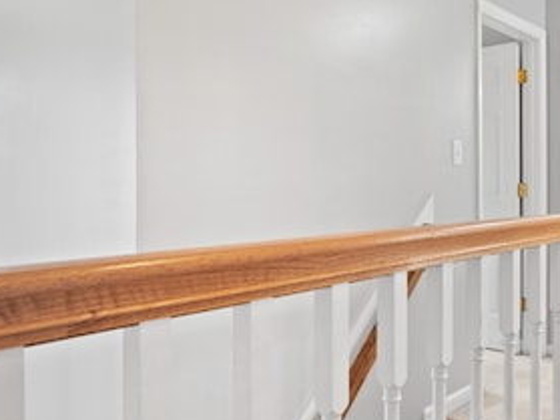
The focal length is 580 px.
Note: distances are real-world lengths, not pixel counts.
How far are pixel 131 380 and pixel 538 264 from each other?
0.92 m

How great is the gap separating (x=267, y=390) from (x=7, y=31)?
7.43 feet

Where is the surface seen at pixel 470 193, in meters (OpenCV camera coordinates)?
(1.06, -0.09, 3.08)

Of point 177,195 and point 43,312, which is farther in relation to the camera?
point 177,195

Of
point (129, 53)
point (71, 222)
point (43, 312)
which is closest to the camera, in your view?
point (43, 312)

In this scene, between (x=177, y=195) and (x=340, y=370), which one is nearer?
(x=340, y=370)

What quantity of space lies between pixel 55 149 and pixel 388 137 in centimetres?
133

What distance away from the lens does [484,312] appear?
3.29ft

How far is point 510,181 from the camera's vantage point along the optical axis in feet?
12.4

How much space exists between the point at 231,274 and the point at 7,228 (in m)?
2.11

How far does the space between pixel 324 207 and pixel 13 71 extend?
1296mm

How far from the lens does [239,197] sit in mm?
2057

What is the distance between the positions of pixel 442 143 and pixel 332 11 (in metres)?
0.96

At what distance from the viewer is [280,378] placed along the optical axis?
2.14 m

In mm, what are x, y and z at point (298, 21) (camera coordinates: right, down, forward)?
(83, -714, 2220)

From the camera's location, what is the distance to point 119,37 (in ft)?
6.09

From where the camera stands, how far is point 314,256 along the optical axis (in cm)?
74

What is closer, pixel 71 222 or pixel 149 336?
pixel 149 336

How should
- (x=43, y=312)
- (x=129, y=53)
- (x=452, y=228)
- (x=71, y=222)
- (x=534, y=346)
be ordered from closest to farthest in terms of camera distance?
(x=43, y=312) < (x=452, y=228) < (x=534, y=346) < (x=129, y=53) < (x=71, y=222)

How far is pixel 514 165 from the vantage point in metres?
3.78

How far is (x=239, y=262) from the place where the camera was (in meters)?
0.67

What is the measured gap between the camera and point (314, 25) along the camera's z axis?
228 centimetres

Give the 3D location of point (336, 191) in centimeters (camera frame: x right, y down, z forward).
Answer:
(24, -8, 239)
